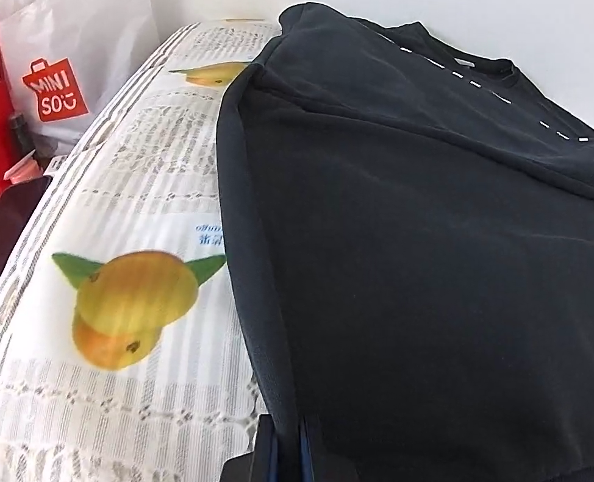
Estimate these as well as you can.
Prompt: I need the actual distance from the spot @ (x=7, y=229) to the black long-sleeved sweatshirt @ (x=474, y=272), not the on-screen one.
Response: 16.4 in.

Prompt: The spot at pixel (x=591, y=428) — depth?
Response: 5.1 in.

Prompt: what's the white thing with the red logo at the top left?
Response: a MINISO bag

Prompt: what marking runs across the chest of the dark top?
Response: white dashed line

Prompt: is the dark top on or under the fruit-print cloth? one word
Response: on

